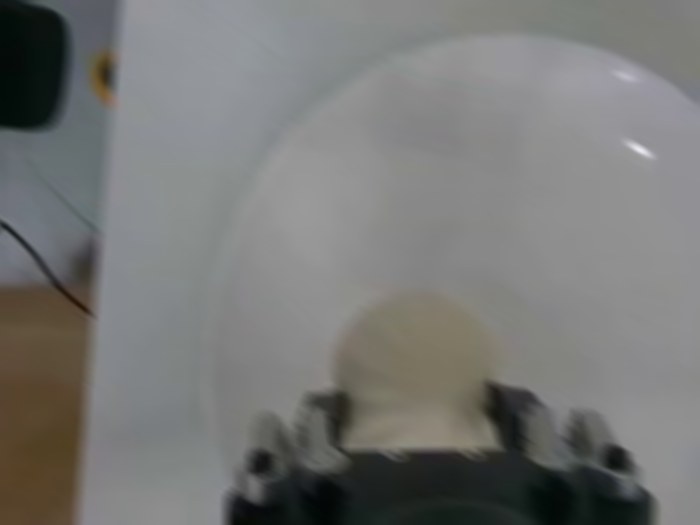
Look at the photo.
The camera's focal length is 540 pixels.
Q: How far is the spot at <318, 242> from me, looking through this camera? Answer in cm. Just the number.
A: 26.9
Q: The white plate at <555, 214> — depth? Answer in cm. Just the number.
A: 28.1
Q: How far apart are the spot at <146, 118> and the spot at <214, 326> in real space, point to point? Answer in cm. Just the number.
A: 11.2
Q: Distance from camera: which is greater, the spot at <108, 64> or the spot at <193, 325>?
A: spot at <108, 64>
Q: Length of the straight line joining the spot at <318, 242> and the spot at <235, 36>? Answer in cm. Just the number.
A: 11.6
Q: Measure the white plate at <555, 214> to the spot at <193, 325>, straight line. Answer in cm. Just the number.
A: 19.6
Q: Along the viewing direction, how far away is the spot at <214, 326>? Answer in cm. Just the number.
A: 25.3
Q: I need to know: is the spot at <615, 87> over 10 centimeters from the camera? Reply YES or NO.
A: YES.
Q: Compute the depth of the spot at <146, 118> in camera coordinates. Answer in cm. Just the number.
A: 27.9
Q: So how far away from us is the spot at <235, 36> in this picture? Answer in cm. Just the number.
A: 28.4
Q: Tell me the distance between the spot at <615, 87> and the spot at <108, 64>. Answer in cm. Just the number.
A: 71.7
